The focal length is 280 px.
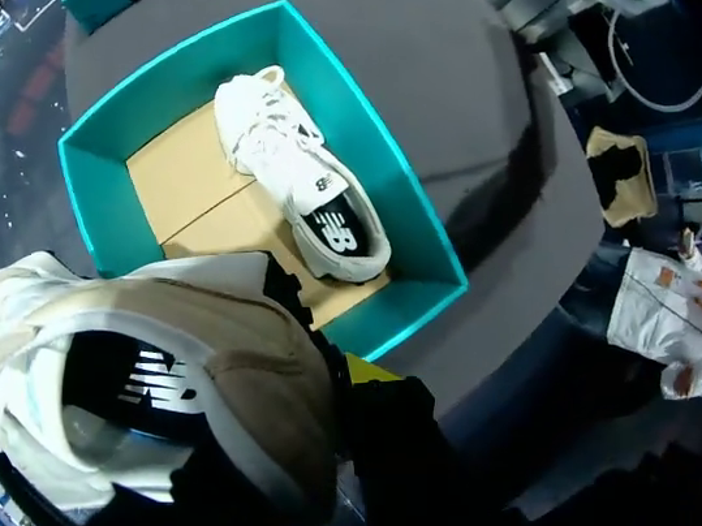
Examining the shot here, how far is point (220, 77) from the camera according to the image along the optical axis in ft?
0.875

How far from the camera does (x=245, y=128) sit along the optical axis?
0.819ft

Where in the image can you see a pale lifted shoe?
(163, 387)

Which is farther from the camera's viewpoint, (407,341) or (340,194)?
(407,341)

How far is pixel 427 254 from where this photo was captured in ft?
0.929

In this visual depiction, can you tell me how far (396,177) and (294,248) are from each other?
0.164 metres

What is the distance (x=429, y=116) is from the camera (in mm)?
382

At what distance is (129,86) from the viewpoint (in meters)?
0.168

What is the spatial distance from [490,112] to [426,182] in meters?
0.218

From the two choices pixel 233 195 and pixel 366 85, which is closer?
pixel 233 195

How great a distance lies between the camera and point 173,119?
282 mm

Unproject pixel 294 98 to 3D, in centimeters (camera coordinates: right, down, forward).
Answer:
(-7.6, -23.0, 33.0)

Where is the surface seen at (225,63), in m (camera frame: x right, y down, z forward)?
(-0.149, -0.244, 0.245)

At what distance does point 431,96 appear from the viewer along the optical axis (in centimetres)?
38.1

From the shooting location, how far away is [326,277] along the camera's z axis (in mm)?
358

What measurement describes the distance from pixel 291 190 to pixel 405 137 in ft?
0.737

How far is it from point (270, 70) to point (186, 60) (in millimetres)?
138

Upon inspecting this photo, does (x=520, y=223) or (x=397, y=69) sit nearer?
(x=397, y=69)
